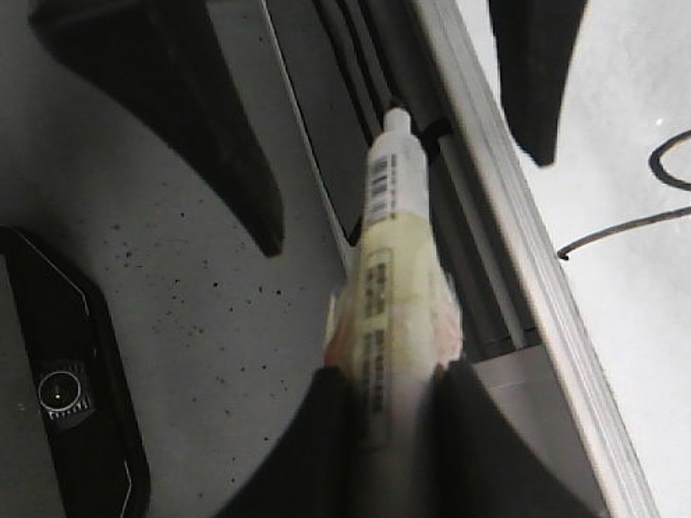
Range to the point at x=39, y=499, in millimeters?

The depth is 759 mm.

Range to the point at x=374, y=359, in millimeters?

The depth is 109 mm.

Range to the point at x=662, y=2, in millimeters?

The depth is 273 mm.

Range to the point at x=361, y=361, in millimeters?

The depth is 110 mm.

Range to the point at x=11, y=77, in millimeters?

The depth is 1192 mm.

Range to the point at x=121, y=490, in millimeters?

The depth is 910 mm.

